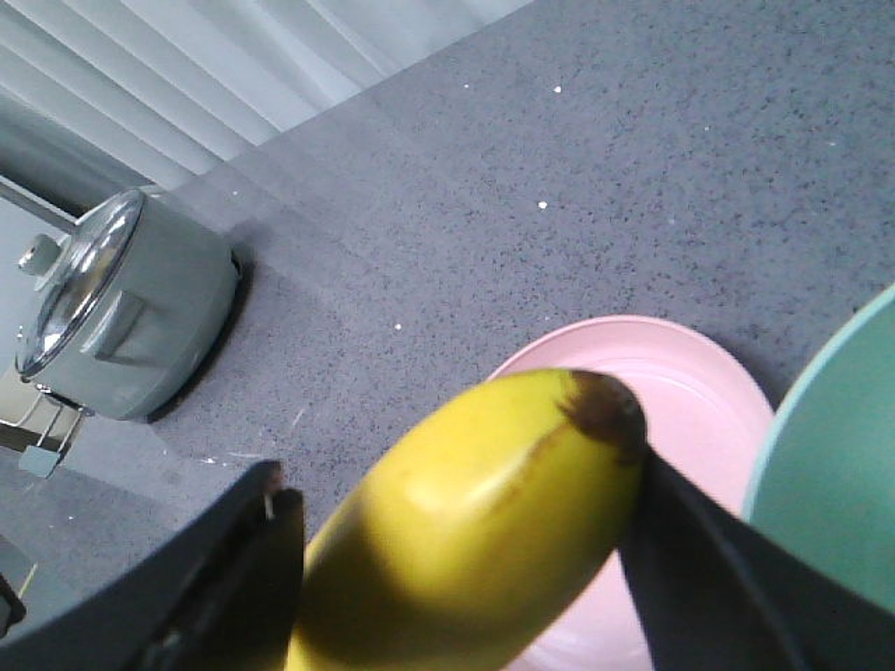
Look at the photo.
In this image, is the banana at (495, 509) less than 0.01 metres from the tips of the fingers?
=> No
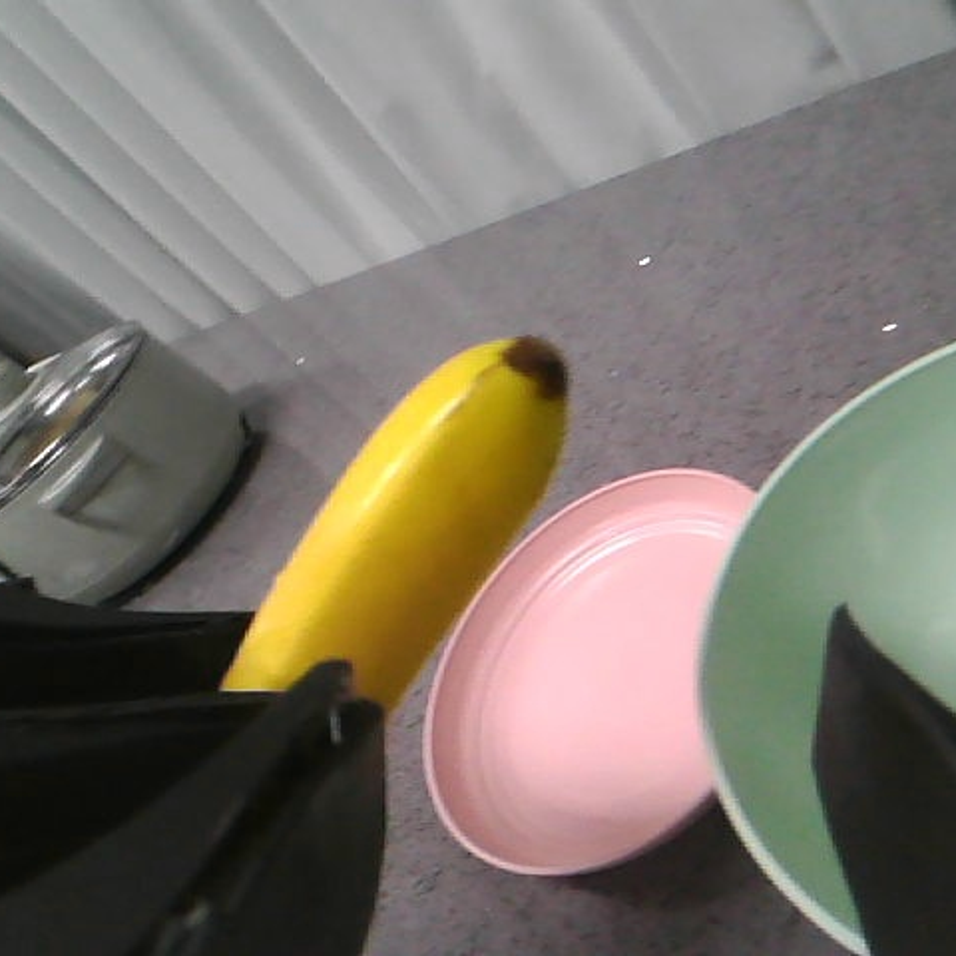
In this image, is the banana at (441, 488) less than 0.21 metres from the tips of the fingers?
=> Yes
